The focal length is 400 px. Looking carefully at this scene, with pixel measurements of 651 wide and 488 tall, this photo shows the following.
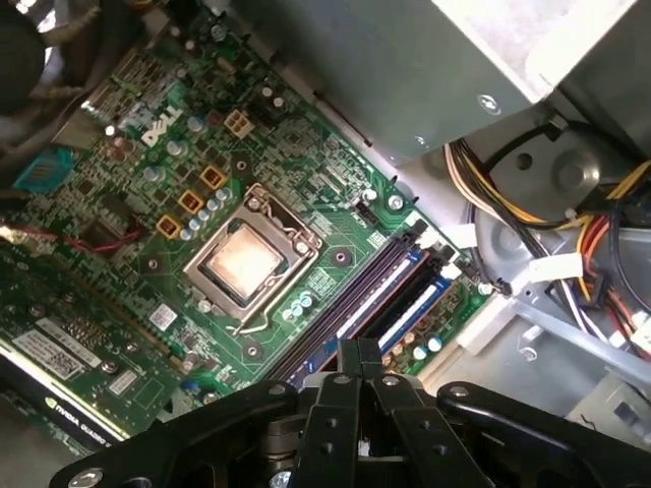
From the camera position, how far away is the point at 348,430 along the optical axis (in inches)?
3.53

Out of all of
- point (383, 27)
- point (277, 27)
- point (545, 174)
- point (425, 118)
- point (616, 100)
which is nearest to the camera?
point (383, 27)

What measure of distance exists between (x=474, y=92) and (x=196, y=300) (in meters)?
0.18

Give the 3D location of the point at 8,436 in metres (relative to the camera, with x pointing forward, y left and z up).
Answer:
(0.221, 0.176, -0.105)

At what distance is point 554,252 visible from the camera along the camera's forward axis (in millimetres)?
236

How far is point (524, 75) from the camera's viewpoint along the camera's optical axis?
0.08 meters

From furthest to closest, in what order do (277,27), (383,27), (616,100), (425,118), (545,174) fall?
(545,174) > (616,100) > (277,27) > (425,118) > (383,27)

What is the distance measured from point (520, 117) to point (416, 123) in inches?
4.76

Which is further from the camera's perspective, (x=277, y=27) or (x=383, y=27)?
(x=277, y=27)

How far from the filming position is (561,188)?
23.8cm

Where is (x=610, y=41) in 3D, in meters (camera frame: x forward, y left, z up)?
(0.179, -0.128, 0.093)

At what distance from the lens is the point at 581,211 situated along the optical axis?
20.7cm

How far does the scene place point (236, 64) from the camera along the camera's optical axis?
0.22 meters

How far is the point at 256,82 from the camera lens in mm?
217

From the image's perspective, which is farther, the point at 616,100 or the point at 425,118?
the point at 616,100

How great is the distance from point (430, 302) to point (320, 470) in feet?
0.46

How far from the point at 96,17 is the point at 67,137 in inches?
3.64

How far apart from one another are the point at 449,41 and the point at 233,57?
15.9 cm

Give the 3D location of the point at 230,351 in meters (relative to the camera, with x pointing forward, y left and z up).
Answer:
(0.233, 0.056, -0.060)

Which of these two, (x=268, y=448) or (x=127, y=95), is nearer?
(x=268, y=448)

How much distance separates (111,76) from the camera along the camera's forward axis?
0.21 meters

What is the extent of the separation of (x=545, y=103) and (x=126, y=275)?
26.0cm

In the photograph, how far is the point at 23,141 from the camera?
159 mm
